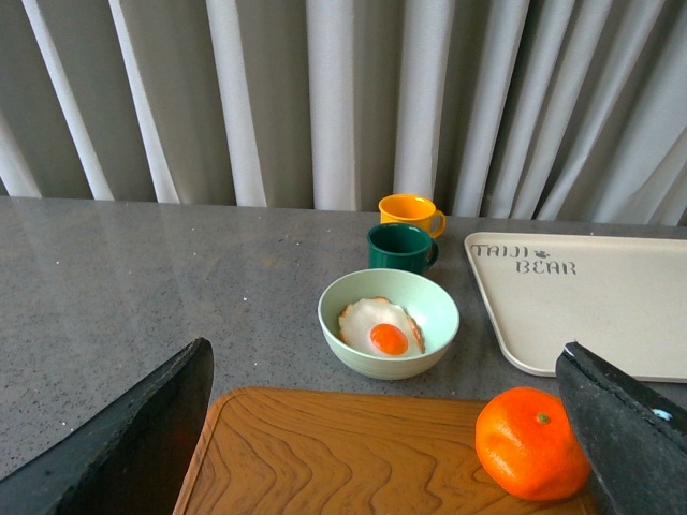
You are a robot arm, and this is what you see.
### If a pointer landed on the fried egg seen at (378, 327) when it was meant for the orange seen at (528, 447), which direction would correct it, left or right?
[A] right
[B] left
A

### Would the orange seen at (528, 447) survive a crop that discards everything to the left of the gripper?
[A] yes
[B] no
A

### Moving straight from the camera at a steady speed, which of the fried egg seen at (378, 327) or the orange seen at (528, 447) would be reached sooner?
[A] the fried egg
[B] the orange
B

